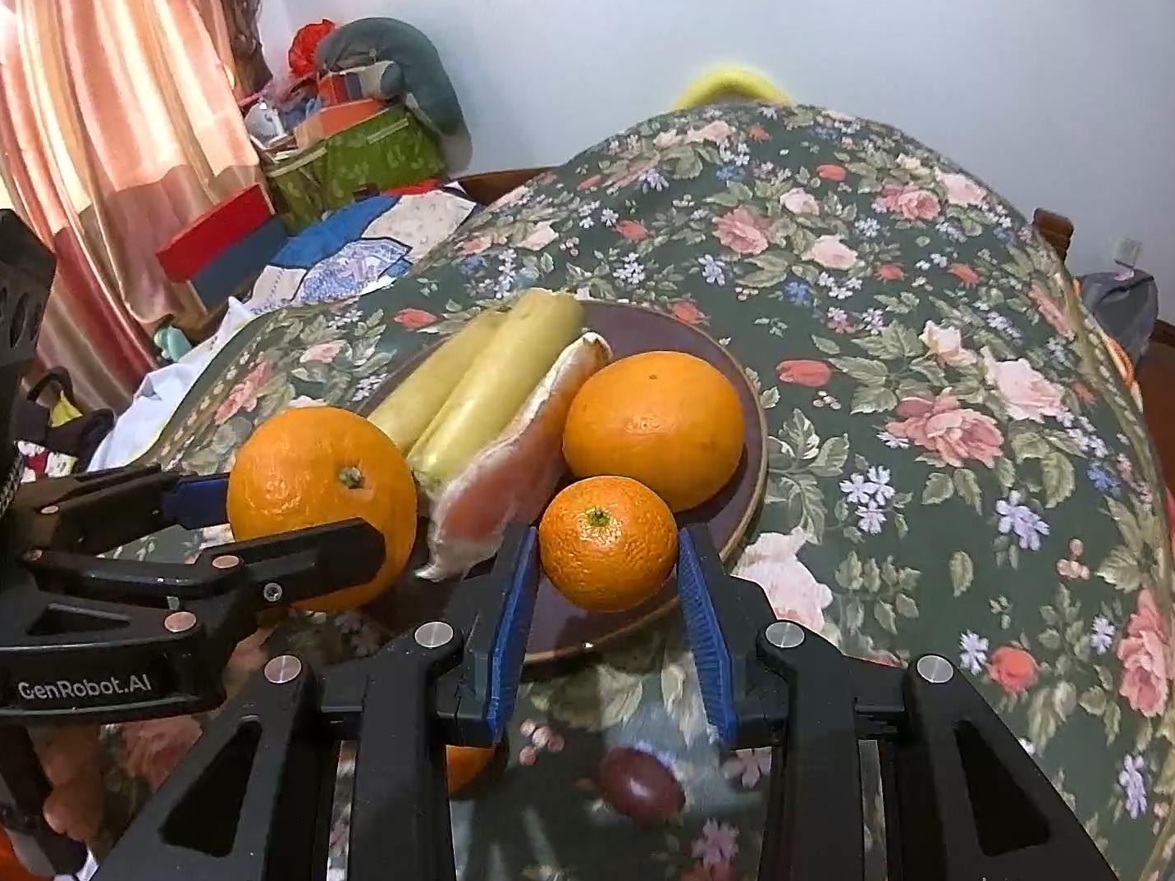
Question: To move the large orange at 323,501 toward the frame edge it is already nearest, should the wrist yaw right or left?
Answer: right

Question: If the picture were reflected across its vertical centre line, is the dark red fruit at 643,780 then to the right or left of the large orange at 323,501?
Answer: left

